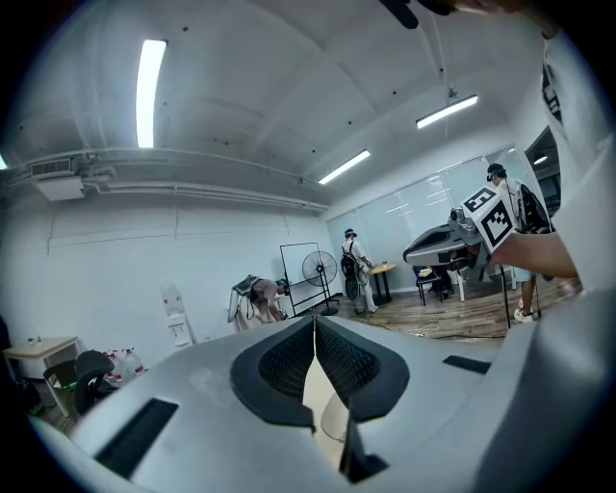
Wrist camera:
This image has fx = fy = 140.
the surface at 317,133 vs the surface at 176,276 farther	the surface at 317,133
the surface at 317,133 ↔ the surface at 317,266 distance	2.88 m
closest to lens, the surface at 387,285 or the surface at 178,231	the surface at 178,231
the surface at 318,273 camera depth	3.27 m
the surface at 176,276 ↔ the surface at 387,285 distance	3.88 m
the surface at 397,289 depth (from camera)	3.13 m
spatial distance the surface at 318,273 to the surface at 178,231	2.87 m
